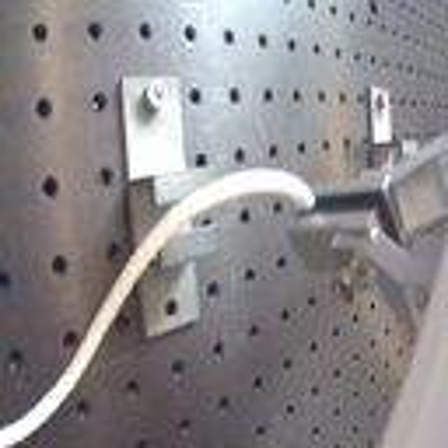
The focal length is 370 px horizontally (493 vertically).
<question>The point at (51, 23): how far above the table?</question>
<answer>Measured up from the table, the point at (51, 23) is at 0.0 cm.</answer>
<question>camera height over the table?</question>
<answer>The lens's height over the table is 14.8 cm.</answer>
